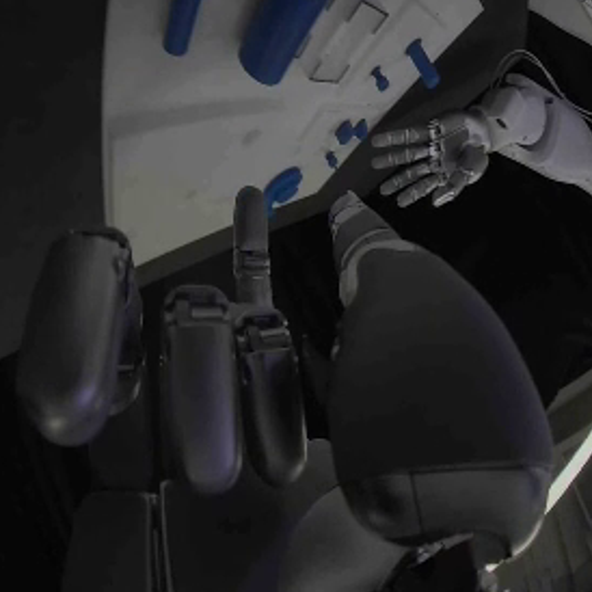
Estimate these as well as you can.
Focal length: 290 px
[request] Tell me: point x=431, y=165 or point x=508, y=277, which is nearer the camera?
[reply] point x=431, y=165
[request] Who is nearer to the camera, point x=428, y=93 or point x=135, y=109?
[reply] point x=135, y=109
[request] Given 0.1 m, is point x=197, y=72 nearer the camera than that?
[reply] no
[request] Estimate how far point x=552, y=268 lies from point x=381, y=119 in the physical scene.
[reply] about 1.005 m
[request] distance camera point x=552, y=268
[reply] about 0.881 m
